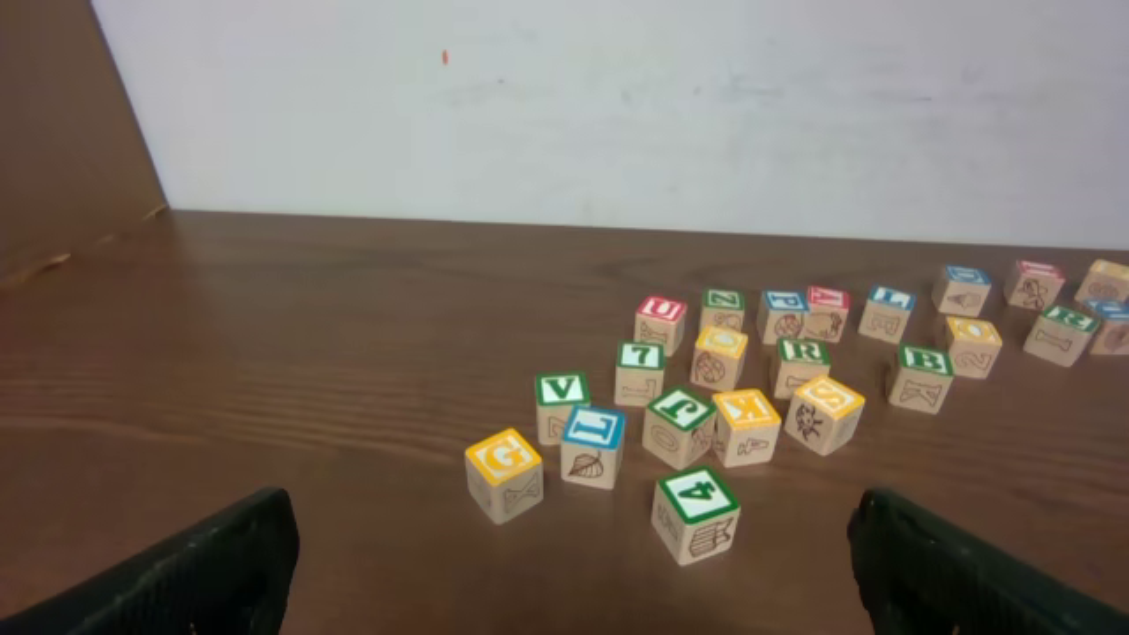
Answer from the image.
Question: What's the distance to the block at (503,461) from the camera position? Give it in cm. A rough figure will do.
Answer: Estimated at 29 cm.

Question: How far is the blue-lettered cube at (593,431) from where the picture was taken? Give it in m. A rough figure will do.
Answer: It's about 0.31 m away.

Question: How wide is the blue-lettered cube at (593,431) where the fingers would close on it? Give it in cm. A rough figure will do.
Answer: Probably around 3 cm.

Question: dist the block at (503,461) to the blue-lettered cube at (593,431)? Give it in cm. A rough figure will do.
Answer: I'd say 5 cm.

